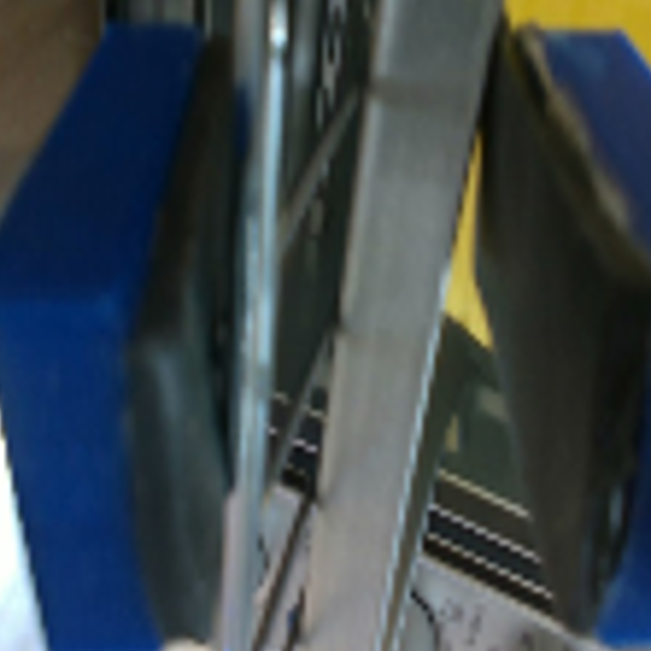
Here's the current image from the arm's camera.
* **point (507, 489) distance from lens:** 266 millimeters
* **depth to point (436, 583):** 266 millimeters
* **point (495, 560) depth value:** 259 millimeters
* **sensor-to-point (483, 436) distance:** 274 millimeters
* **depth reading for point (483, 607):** 264 millimeters
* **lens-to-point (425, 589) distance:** 269 millimeters
